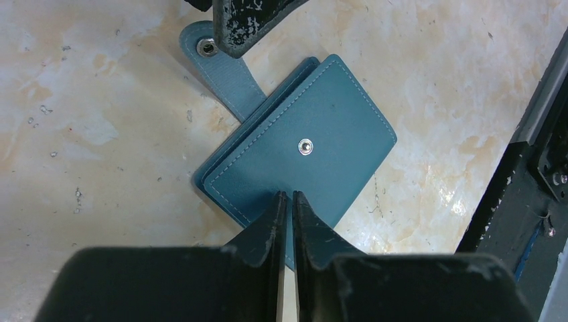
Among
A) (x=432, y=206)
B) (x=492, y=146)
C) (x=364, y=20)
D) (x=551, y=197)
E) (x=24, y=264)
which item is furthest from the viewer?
(x=551, y=197)

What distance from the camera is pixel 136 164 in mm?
137

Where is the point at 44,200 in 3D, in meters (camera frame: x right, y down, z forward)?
(-0.104, 0.017, 0.121)

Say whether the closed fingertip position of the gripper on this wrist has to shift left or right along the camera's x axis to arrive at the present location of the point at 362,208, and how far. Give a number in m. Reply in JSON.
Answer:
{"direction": "right", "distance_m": 0.049}

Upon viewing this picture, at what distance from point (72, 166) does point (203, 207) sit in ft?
0.198

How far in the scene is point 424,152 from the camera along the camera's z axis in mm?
222

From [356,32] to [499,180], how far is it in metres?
0.199

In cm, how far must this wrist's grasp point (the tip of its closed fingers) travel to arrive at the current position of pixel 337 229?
5.4

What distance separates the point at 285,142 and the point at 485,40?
230 millimetres

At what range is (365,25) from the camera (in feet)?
0.652

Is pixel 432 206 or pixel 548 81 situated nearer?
pixel 432 206

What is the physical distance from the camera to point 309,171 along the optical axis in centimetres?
16.1

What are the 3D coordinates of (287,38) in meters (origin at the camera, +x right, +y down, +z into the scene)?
(-0.001, -0.073, 0.173)

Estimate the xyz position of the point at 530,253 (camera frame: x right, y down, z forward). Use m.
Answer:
(0.233, 0.089, 0.275)

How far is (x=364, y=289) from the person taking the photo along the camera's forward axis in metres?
0.030

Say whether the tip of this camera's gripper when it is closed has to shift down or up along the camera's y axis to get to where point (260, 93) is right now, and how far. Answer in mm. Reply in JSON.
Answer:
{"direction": "up", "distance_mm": 57}

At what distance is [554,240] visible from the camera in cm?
29.2

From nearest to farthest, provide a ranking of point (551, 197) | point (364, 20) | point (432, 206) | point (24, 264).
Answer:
1. point (24, 264)
2. point (364, 20)
3. point (432, 206)
4. point (551, 197)

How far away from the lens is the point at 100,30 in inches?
5.17

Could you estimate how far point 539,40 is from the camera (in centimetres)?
30.1

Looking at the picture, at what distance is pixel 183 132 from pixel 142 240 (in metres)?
0.056

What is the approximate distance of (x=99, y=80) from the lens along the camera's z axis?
0.131 m

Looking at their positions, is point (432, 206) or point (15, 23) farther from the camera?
point (432, 206)

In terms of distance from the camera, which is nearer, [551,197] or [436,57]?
[436,57]

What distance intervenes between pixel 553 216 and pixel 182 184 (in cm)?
35.4

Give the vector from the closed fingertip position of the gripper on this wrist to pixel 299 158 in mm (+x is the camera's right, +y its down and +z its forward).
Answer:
(6, -21, 9)

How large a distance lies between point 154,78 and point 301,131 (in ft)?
0.260
